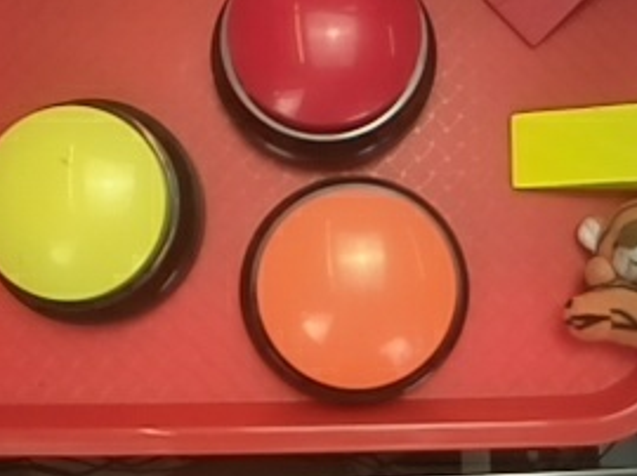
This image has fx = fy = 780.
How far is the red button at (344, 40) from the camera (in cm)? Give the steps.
True span ≈ 7.9 cm
Opposite edges: (220, 40), (428, 40)
Span in pixels = 428 − 220 = 208 px
Depth = focal length × true span / span in pixels = 780 × 7.9 / 208 = 29.6 cm
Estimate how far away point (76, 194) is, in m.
0.29
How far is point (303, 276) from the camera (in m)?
0.28
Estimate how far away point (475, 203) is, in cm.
31.5
